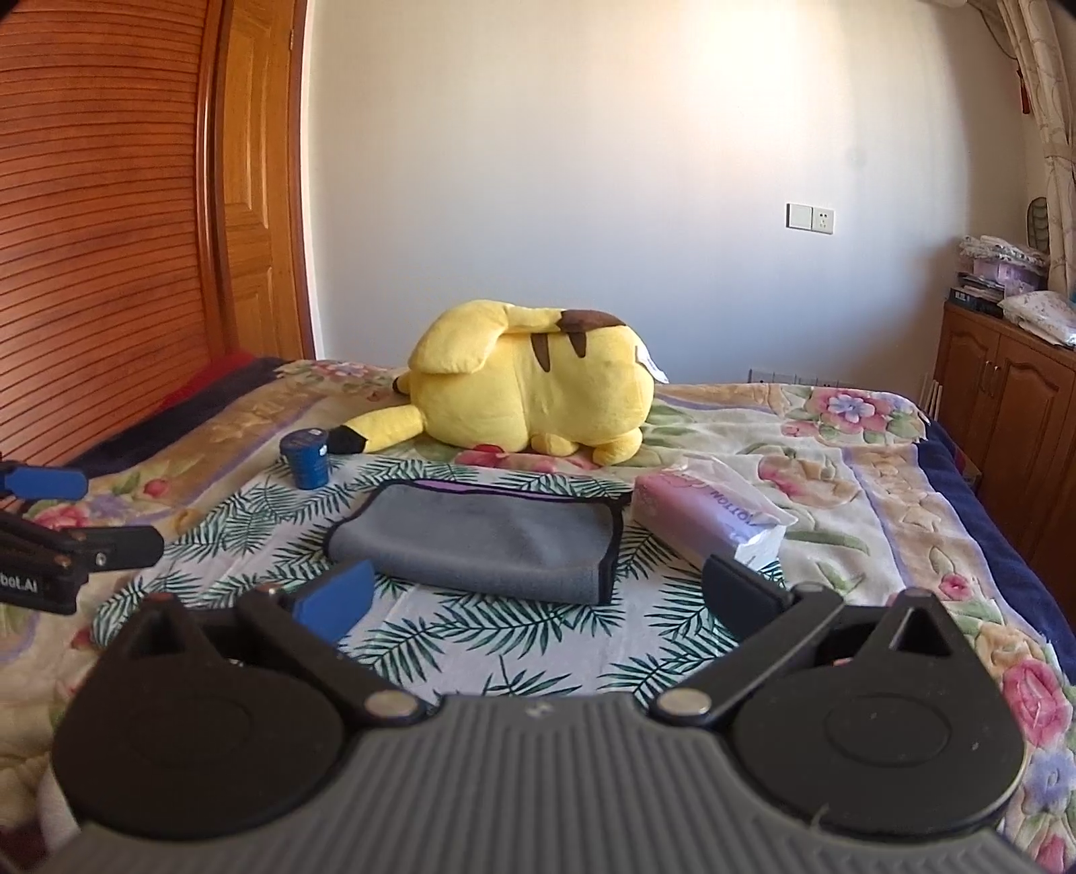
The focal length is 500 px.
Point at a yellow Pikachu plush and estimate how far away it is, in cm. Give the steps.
Location: (510, 377)
Edges: (494, 445), (500, 303)
Apparent span = √((500 - 494)² + (445 - 303)²) = 142 px
Real span ≈ 21.9 cm
Depth = focal length · real span / apparent span = 500 · 21.9 / 142 = 77.1 cm
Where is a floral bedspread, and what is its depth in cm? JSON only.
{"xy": [831, 453], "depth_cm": 73.7}
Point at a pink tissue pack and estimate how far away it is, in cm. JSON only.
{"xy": [700, 505], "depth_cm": 47.9}
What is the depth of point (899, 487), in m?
0.635
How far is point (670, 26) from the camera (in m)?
1.193
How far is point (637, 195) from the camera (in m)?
1.490
